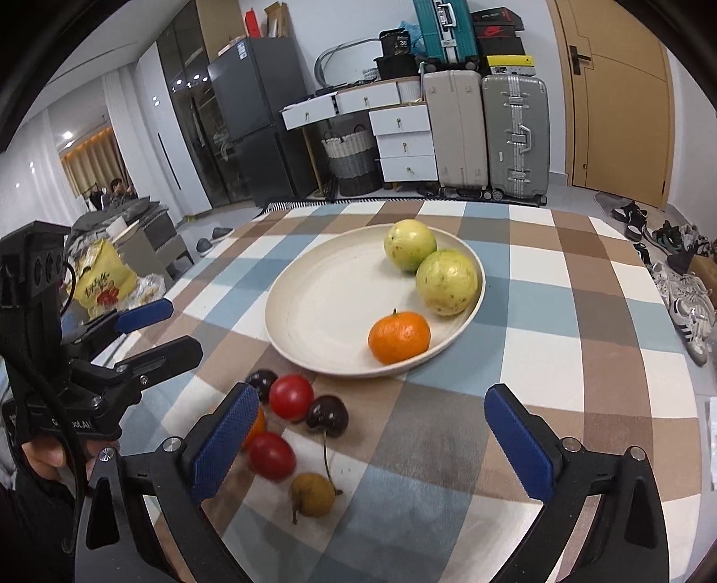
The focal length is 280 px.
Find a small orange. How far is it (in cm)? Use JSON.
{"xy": [399, 337], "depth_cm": 16.8}
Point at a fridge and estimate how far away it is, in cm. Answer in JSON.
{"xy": [269, 156], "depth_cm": 168.8}
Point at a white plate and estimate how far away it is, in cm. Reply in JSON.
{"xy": [325, 302], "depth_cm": 26.3}
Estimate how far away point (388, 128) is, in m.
1.30
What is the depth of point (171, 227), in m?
1.41
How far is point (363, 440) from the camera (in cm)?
16.0
